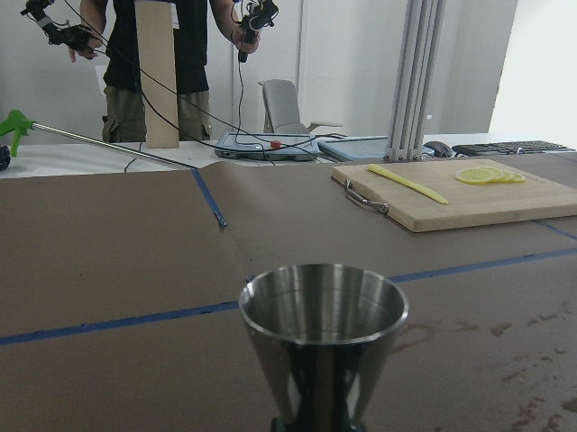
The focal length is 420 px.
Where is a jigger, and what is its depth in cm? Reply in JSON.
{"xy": [323, 323], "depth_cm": 18.1}
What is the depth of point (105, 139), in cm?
158.9
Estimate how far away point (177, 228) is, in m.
0.480
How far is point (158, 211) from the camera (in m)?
0.526
